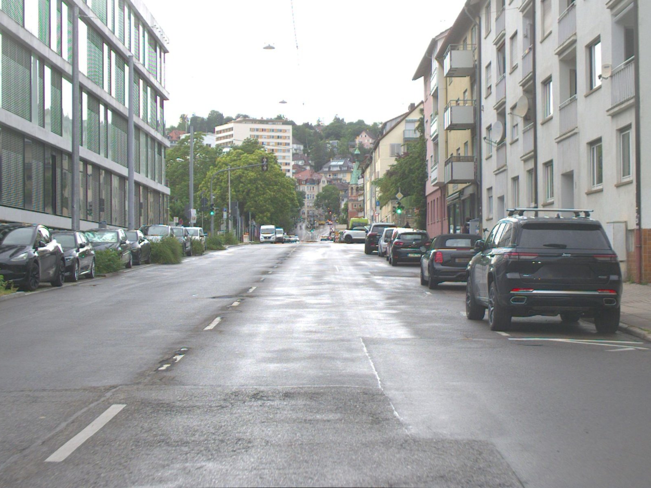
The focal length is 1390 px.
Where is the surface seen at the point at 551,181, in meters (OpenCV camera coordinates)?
(7.80, -2.16, 48.37)

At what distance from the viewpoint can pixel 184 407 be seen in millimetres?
12676

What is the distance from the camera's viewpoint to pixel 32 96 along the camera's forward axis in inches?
2195

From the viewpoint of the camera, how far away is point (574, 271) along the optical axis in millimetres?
20678

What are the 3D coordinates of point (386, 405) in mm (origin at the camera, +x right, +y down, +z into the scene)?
(571, 1497, 12993)

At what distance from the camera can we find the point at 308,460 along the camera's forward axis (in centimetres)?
996

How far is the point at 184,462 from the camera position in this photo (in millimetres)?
9811

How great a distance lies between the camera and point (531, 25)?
52909 mm

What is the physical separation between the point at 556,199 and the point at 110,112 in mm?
33809

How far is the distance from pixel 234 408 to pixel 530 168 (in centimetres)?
4173

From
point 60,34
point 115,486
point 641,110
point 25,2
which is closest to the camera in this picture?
point 115,486

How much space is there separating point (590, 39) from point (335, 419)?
30.5m

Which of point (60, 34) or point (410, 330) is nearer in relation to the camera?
point (410, 330)

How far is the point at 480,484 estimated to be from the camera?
915 cm

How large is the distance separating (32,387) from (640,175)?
23641 millimetres

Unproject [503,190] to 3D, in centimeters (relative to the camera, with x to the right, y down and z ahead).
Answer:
(801, -238, 6293)

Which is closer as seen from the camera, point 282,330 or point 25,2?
point 282,330

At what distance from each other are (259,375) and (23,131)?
40.3m

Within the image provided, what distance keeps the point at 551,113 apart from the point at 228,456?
39.4 m

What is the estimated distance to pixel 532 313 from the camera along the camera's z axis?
20.8 m

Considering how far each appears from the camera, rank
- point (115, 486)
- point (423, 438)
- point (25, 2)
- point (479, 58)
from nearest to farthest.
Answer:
point (115, 486), point (423, 438), point (25, 2), point (479, 58)

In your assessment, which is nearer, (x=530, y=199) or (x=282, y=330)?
(x=282, y=330)

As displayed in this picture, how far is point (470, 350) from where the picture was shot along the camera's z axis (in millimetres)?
19147
